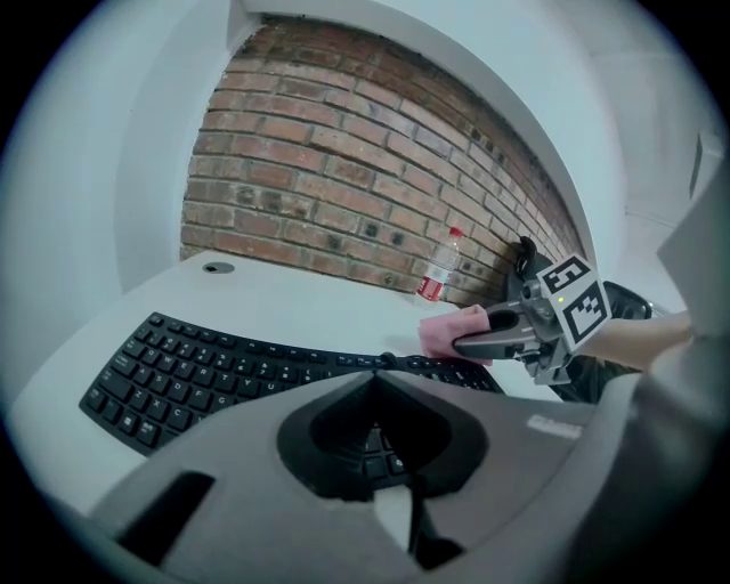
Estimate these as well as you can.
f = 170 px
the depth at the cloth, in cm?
21.2 cm

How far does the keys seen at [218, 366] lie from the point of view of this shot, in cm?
10.8 cm

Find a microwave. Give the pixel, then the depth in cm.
No microwave visible

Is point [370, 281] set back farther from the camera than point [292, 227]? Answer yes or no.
Yes

